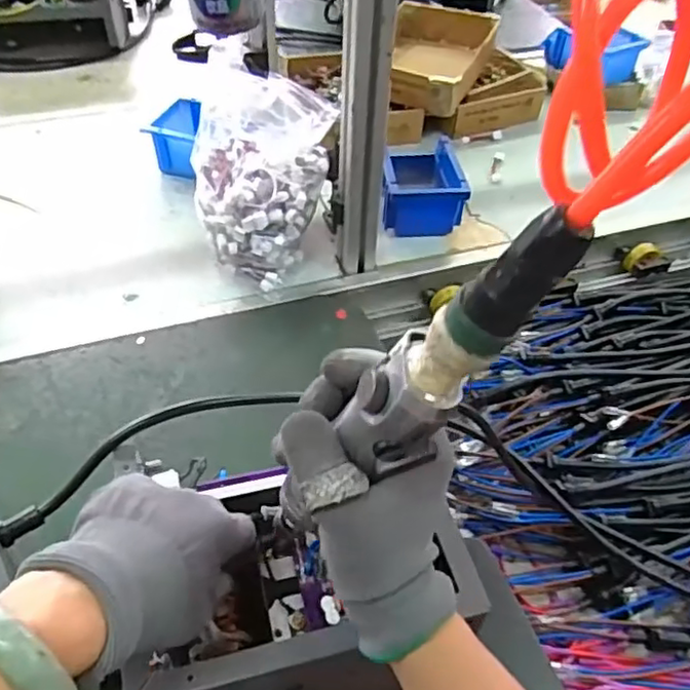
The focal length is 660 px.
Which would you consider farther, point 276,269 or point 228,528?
point 276,269

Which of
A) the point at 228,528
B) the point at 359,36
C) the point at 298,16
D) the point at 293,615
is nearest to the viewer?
the point at 228,528

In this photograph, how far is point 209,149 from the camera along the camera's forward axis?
29.88 inches

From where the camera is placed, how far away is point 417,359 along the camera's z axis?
269 mm

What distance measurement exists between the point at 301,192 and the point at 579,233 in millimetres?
565

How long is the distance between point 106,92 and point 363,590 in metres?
1.112

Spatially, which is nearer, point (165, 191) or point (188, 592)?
point (188, 592)

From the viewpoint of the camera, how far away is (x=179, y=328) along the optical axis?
741mm

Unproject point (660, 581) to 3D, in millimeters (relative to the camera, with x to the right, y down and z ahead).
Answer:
(295, 221, 618)

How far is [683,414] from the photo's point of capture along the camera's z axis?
2.434ft

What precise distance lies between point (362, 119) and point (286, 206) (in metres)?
0.137

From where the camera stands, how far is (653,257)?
2.928 feet

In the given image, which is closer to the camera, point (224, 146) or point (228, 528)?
point (228, 528)

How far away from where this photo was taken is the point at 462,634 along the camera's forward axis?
1.092 feet

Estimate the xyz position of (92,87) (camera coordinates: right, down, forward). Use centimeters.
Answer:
(-44.2, -45.1, 116.1)

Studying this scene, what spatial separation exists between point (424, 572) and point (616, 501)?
40.8 centimetres

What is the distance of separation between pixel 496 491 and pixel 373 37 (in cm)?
45.8

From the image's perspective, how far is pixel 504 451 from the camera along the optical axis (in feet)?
1.938

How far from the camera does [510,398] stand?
2.425ft

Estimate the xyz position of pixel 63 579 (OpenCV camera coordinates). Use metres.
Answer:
(-0.127, 0.106, 0.299)

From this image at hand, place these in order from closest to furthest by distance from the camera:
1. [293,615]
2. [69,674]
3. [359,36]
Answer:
[69,674], [293,615], [359,36]

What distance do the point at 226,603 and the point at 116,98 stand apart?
102.4 cm

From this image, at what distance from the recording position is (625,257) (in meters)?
0.903
